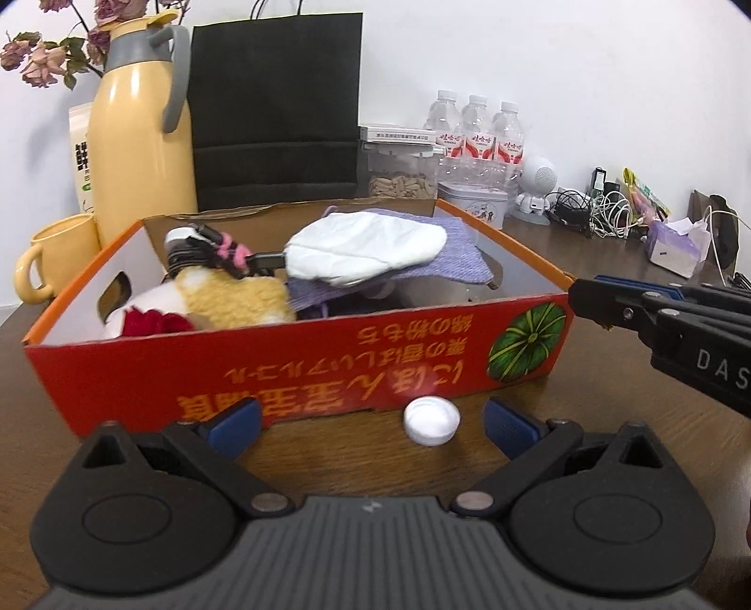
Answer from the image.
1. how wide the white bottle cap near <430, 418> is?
roughly 0.032 meters
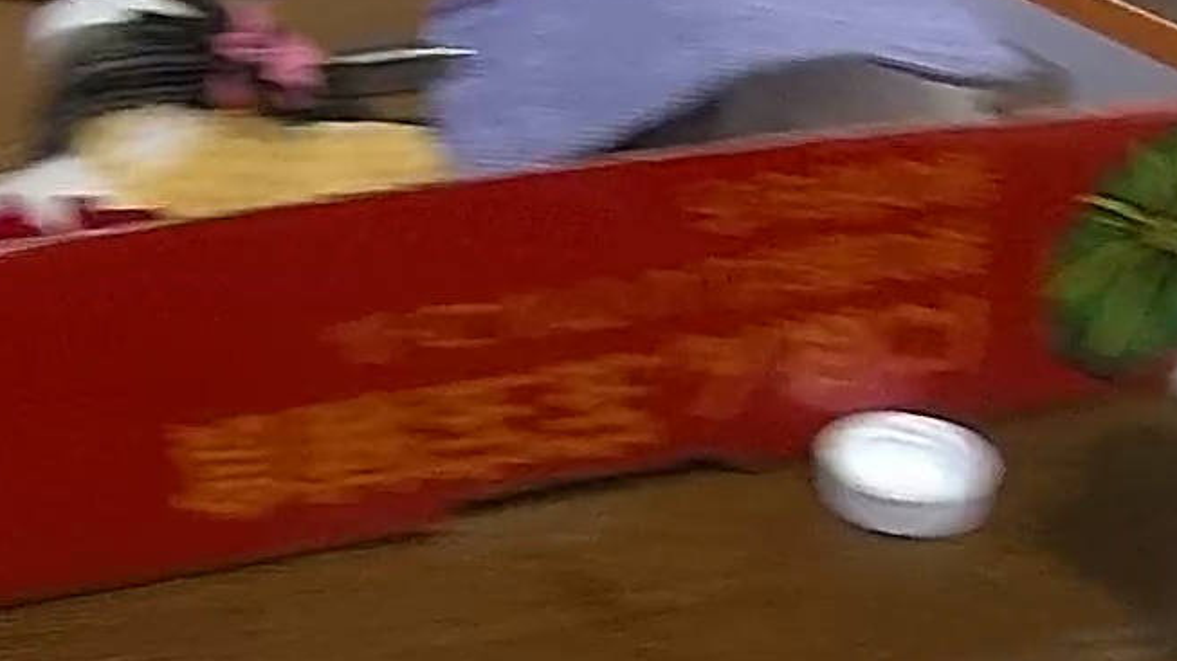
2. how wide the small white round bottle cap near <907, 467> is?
roughly 0.036 meters
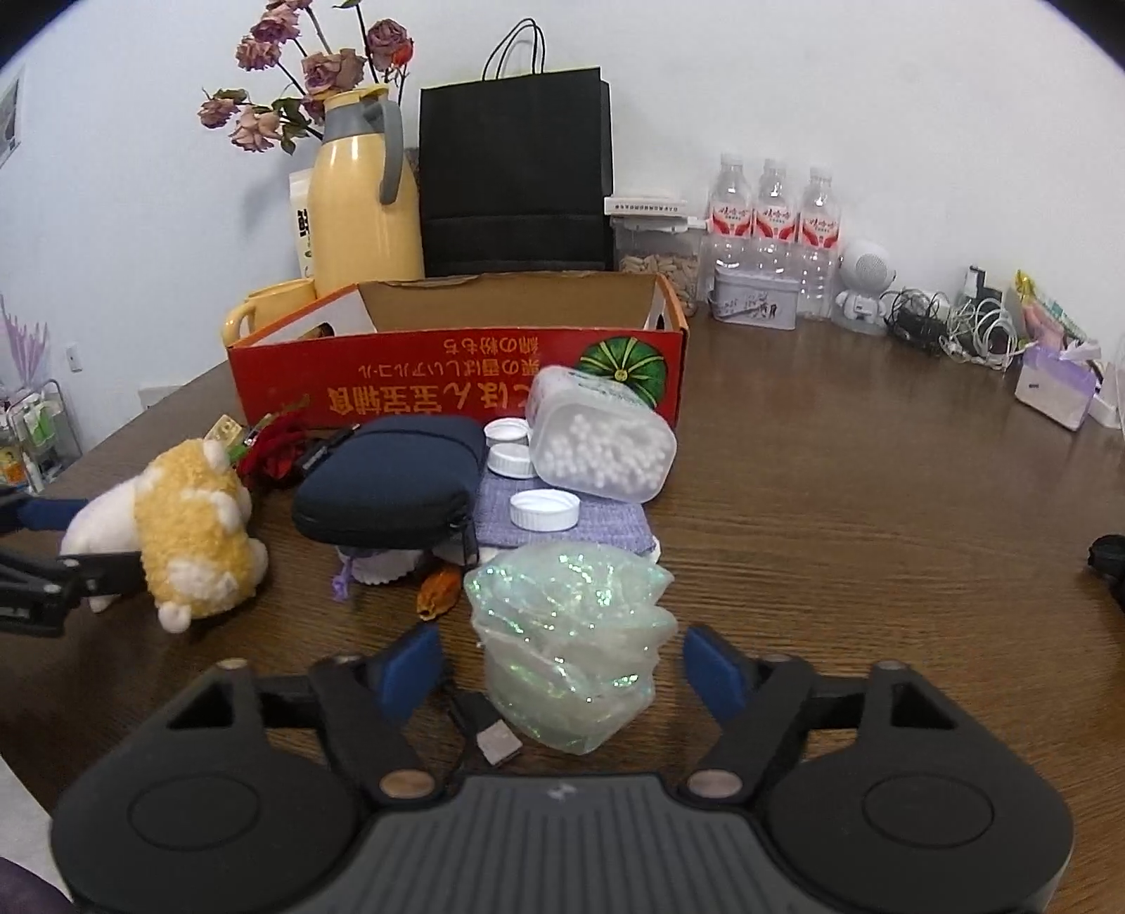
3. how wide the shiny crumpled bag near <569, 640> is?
roughly 0.056 meters
